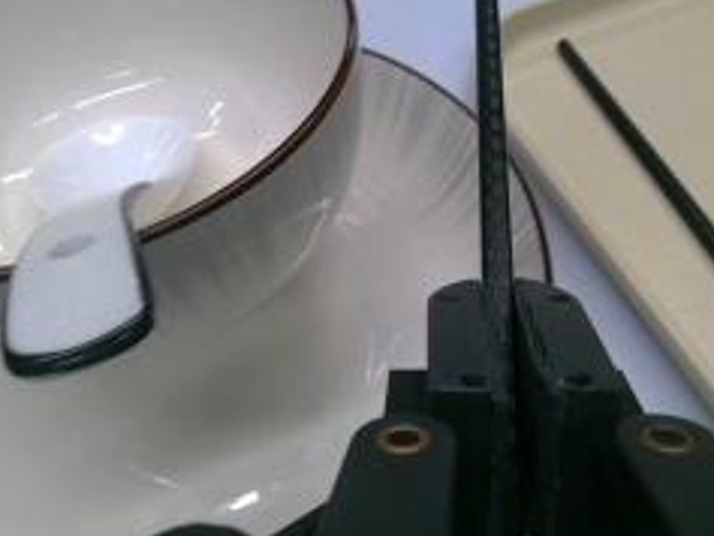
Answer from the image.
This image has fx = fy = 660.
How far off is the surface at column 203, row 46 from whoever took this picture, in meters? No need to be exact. 0.18 m
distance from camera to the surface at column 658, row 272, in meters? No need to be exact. 0.17 m
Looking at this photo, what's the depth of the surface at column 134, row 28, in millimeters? 182 mm
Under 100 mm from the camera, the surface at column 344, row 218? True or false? false
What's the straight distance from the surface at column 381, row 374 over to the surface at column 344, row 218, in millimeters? 50 mm
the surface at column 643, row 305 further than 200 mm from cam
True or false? false
